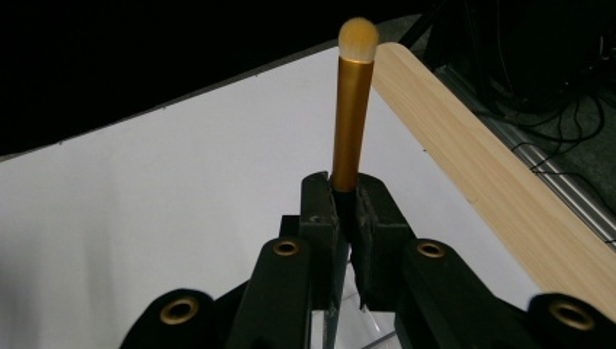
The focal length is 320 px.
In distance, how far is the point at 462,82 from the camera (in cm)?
135.4

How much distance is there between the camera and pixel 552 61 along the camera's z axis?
3.677 ft

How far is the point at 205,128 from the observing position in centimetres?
37.6

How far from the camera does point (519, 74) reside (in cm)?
120.7

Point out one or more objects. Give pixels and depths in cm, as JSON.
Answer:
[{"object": "gold-handled makeup brush", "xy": [353, 109], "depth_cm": 8.2}]

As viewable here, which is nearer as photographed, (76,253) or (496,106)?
(76,253)

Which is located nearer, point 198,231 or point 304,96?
point 198,231

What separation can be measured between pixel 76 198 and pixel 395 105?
1.267 ft

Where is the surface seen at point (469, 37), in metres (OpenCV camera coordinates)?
(0.573, -0.485, 1.107)

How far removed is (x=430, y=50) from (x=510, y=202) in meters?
1.157

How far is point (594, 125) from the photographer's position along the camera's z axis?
1233 mm

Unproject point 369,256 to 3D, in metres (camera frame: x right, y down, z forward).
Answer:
(0.015, 0.019, 0.075)

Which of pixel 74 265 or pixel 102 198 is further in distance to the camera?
pixel 102 198

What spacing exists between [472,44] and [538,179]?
96.7 cm

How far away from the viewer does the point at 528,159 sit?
116.7cm

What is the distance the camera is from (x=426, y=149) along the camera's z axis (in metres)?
0.371

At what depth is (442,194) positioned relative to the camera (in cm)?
31.5

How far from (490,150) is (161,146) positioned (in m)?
0.381
